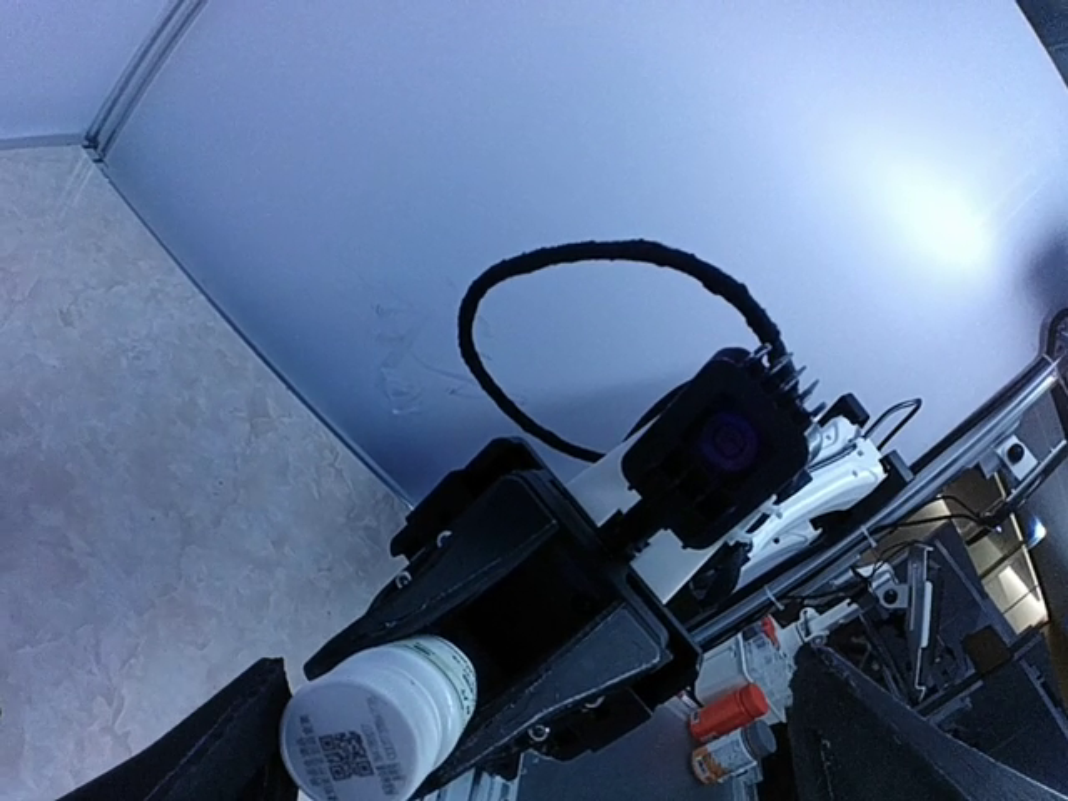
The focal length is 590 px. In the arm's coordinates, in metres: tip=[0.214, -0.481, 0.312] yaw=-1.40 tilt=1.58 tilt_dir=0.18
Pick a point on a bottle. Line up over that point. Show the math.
Bottle: pixel (369, 730)
Going straight down, the gripper lands at: (466, 734)
Error right in the image ≈ -0.022 m
Error up in the image ≈ -0.011 m
Image right, in the arm's axes = (cos(yaw), sin(yaw)) = (cos(-1.40), sin(-1.40)) = (0.170, -0.985)
Image up, in the arm's axes = (-sin(yaw), cos(yaw)) = (0.985, 0.170)
Move = error right * image right + error up * image up = -0.022 * (0.170, -0.985) + (-0.011) * (0.985, 0.170) = (-0.015, 0.020) m
New position = tip + move = (0.214, -0.481) + (-0.015, 0.020) = (0.199, -0.461) m
Length of the move = sqrt((-0.015)^2 + 0.020^2) = 0.025 m
Lined up before the move (within 0.02 m)? 0.025 >= 0.02, so no
